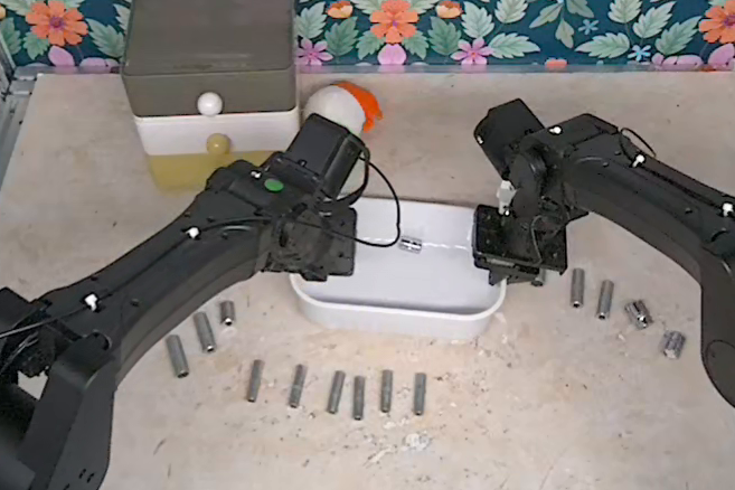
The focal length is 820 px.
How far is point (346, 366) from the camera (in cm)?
93.3
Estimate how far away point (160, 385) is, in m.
0.92
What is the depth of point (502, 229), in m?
0.86
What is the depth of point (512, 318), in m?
0.98
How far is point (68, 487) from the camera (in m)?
0.48
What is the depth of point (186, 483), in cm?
86.3
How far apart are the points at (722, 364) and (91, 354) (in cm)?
42.6
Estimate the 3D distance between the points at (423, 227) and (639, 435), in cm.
33.4
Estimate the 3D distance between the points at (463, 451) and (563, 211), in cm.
28.8
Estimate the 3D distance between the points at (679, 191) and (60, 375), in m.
0.46
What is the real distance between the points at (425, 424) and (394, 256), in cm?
21.4
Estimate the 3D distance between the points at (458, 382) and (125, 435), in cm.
37.0
